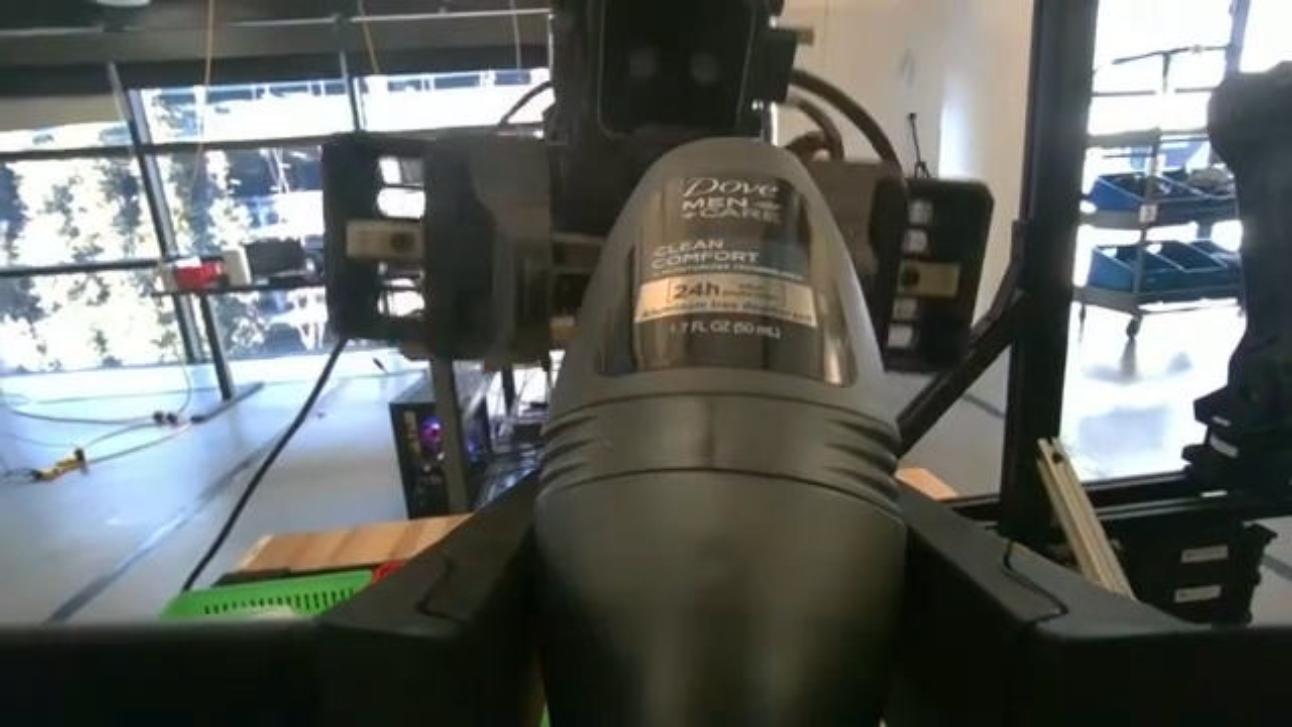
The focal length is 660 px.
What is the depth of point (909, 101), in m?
3.834
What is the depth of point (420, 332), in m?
0.183
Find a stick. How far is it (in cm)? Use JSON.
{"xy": [721, 263], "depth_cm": 8.5}
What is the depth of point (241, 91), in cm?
403.2
